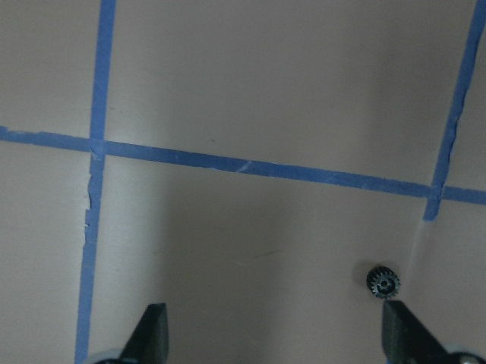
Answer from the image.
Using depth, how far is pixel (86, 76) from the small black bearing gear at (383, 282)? 256 mm
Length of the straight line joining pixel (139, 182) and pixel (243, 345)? 148 mm
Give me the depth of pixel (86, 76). 239 mm
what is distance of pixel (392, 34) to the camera 235 mm
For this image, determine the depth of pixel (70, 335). 271 mm
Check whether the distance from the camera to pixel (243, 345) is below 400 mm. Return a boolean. true
